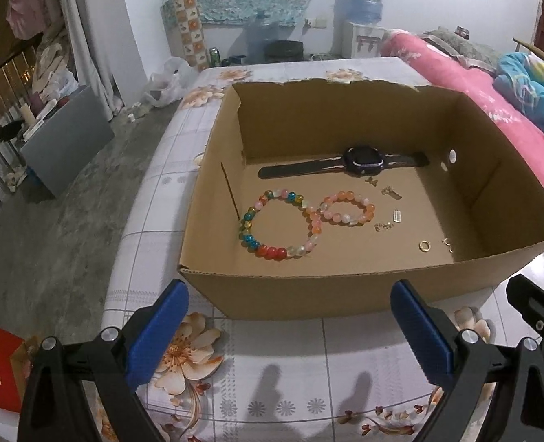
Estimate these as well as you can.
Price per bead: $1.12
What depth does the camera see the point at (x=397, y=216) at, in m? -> ~0.253 m
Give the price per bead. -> The price per bead is $1.12.
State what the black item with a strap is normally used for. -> Telling the time
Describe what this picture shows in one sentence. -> An open box holding a watch, two beaded bracelets and a few tiny trinkets sits on a flower-patterned tablecloth, with blue-and-black gripper fingers in front of it.
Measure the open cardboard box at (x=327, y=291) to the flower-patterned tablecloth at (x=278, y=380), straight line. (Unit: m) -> ~0.106 m
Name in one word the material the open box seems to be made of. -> Cardboard
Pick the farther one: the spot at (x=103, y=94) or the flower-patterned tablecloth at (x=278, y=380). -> the spot at (x=103, y=94)
